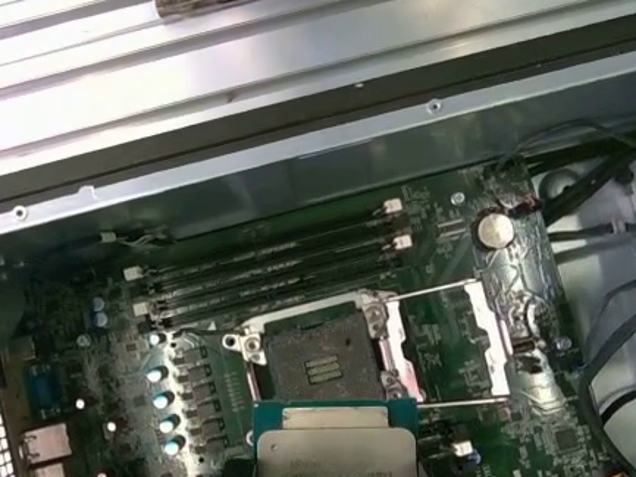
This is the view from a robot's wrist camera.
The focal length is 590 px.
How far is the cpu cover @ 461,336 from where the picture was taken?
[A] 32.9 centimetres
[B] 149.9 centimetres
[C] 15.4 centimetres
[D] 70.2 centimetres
[A] 32.9 centimetres
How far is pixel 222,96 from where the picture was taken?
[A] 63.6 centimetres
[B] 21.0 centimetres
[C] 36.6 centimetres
[C] 36.6 centimetres
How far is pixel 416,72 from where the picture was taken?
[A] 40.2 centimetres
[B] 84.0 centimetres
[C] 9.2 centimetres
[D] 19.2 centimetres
[D] 19.2 centimetres
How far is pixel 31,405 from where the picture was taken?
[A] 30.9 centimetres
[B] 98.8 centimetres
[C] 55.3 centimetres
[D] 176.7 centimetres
[A] 30.9 centimetres
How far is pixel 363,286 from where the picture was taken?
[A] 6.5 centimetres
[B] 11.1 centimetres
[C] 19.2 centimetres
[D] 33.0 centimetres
[D] 33.0 centimetres
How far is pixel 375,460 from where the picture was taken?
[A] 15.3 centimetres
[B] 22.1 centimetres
[A] 15.3 centimetres
